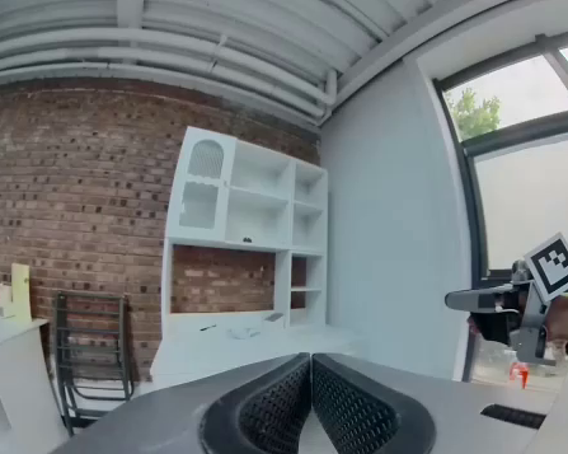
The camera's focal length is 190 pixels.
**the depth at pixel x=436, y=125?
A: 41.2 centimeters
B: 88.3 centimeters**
B

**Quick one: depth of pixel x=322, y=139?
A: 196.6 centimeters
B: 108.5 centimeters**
A

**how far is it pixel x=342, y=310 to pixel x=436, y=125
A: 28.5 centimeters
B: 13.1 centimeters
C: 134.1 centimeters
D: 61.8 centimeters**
C

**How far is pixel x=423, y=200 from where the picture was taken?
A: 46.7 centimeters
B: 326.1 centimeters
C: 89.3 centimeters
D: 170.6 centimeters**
C

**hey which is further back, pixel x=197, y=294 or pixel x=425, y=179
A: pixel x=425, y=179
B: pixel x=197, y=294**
B

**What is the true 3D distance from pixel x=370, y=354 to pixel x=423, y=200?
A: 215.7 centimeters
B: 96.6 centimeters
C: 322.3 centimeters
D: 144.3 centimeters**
B

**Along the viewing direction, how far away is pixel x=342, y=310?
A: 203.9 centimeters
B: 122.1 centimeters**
B

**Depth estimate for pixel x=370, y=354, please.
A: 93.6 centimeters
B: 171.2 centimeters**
A

